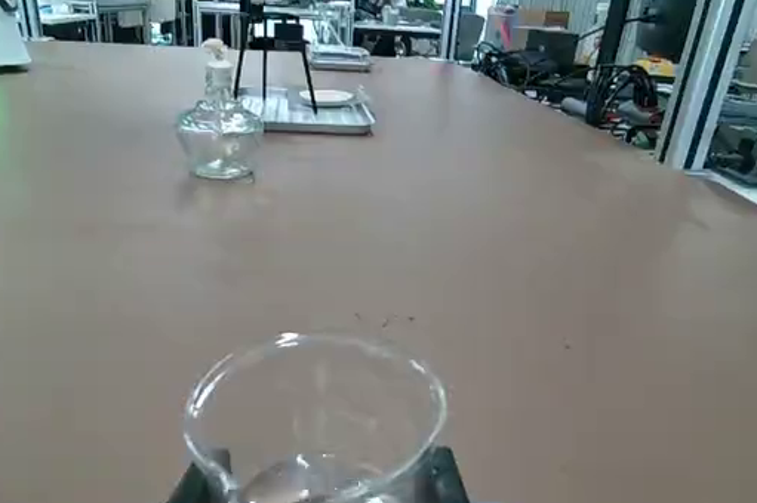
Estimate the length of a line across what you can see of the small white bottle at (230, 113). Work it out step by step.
Actual size ≈ 5.8 cm
Opposite edges: (196, 104), (262, 123)
Size in pixels = √((262 − 196)² + (123 − 104)²) = 69 px
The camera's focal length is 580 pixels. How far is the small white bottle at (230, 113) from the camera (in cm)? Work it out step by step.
Distance = focal length × actual size ÷ size in pixels = 580 × 5.8 ÷ 69 = 48.8 cm
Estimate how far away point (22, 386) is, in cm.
23.7
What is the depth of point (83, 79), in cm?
97.4
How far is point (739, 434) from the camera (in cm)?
24.2
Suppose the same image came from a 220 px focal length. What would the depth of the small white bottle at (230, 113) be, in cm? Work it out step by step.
Distance = focal length × actual size ÷ size in pixels = 220 × 5.8 ÷ 69 = 18.5 cm
